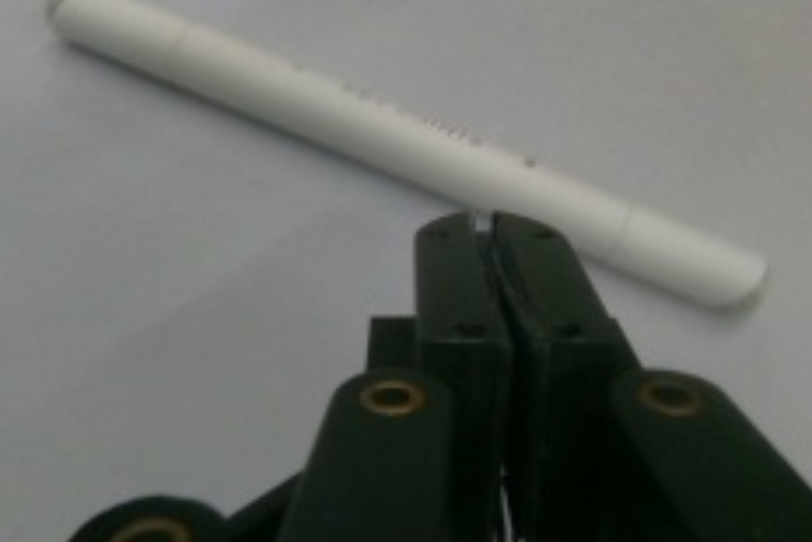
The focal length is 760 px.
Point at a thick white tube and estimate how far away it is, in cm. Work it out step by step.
Position in the image: (432, 155)
Opposite edges: (394, 172), (416, 118)
Apparent span = sqrt((416 - 394)**2 + (172 - 118)**2) = 58 px
Real span ~ 1.2 cm
Depth = focal length * real span / apparent span = 760 * 1.2 / 58 = 15.7 cm
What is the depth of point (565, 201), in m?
0.145
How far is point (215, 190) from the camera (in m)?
0.143
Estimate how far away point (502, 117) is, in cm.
16.1
